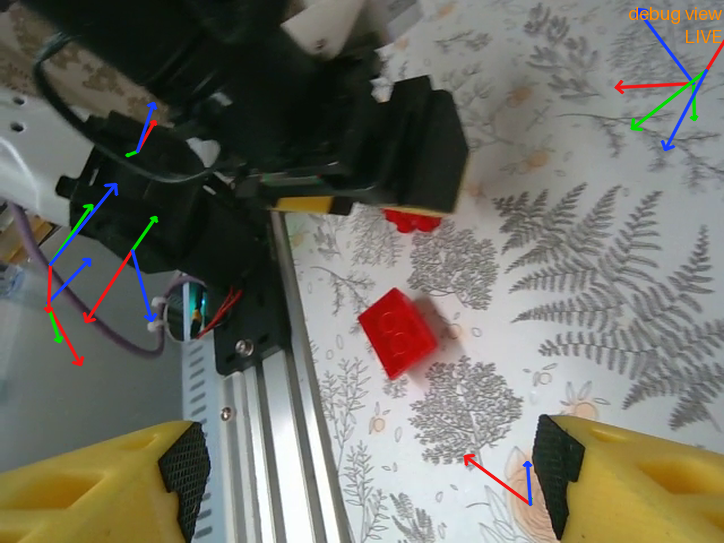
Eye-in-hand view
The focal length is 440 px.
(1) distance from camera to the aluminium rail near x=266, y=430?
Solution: around 31.0 centimeters
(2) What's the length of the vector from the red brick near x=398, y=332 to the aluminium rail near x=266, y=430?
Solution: around 12.9 centimeters
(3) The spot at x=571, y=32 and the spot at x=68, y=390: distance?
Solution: around 57.4 centimeters
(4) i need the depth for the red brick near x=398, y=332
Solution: around 25.8 centimeters
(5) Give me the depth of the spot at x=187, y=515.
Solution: around 8.4 centimeters
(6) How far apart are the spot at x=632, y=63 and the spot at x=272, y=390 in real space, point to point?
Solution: around 32.1 centimeters
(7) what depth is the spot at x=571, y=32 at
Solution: around 30.3 centimeters
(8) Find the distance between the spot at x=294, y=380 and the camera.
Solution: around 31.4 centimeters
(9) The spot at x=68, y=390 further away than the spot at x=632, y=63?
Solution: yes
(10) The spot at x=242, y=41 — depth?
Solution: around 15.1 centimeters
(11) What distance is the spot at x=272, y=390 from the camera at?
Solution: around 32.2 centimeters
